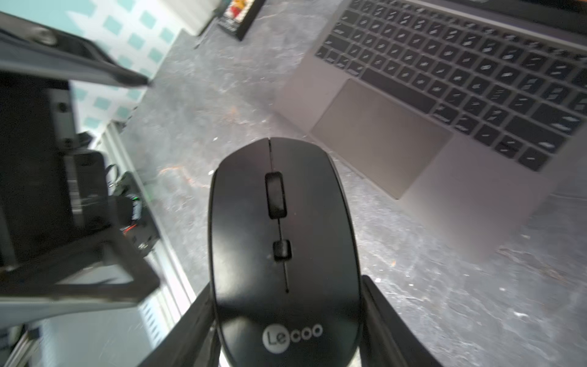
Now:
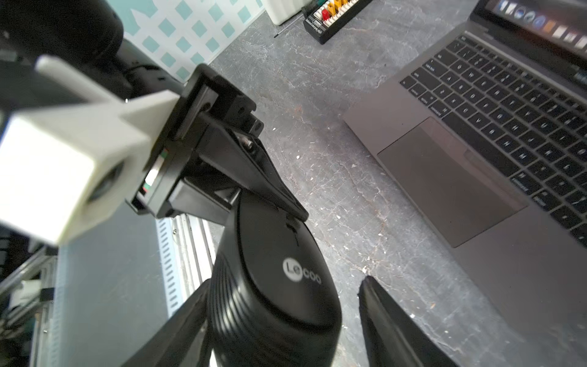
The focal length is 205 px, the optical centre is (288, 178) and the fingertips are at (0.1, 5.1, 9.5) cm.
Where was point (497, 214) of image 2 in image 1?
[427, 153]
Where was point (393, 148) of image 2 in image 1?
[324, 121]
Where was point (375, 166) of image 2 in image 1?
[313, 144]
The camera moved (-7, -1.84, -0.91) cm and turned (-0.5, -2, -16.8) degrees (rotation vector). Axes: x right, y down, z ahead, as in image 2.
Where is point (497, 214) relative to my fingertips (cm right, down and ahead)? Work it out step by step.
Same point in image 1: (427, 153)
Lens distortion: small
With the camera's turn undone = (427, 153) rotated by (0.5, 2, 16.8) degrees = (439, 194)
Shift in x = 439 - 497 = -58 px
Pixels from centre = 439 - 288 = 151 px
Depth = (focal length * move right - pixels from centre * move ahead) / shift = (205 * (-7) - 151 * (-0.91)) / (-58) = (-1435 - (-137.41)) / (-58) = -1297.59 / (-58) = 22.4 cm
Right of the camera = (x - centre x) * depth / focal length = (497 - 288) * 22.4 / 205 = 22.8 cm
Down from the camera = (y - centre y) * depth / focal length = (214 - 178) * 22.4 / 205 = 3.9 cm
From the fingertips = (right, down, depth) - fingertips = (22.8, 3.9, 22.4) - (0.1, 5.1, 9.5) = (22.7, -1.2, 12.9) cm
Between the fingers? no
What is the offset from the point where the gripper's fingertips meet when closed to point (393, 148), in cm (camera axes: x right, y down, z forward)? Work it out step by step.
Same point in image 1: (324, 121)
Lens distortion: small
With the camera's turn undone = (324, 121) rotated by (0.5, 2, 16.8) degrees = (347, 133)
Shift in x = 347 - 393 = -46 px
Pixels from centre = 347 - 288 = 59 px
Depth = (focal length * move right - pixels from centre * move ahead) / shift = (205 * (-7) - 59 * (-0.91)) / (-46) = (-1435 - (-53.69)) / (-46) = -1381.31 / (-46) = 30.0 cm
Right of the camera ≈ 15.4 cm
Down from the camera ≈ -4.0 cm
From the fingertips = (right, down, depth) - fingertips = (15.4, -4.0, 30.0) - (0.1, 5.1, 9.5) = (15.3, -9.1, 20.5) cm
Between the fingers? no
